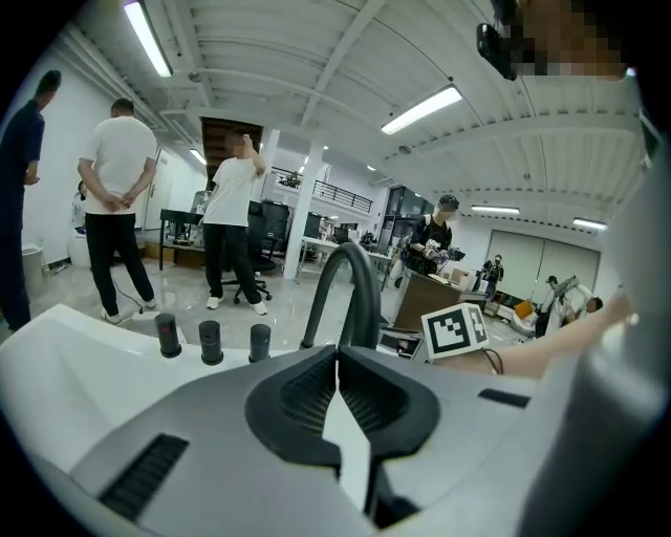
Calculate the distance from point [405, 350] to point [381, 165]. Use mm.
around 3828 mm
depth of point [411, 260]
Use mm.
around 1500 mm
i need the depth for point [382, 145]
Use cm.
around 253.5 cm
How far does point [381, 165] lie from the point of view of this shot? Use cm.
around 306.0 cm
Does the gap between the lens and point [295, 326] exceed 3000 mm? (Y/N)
N
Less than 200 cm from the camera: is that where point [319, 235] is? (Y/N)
N
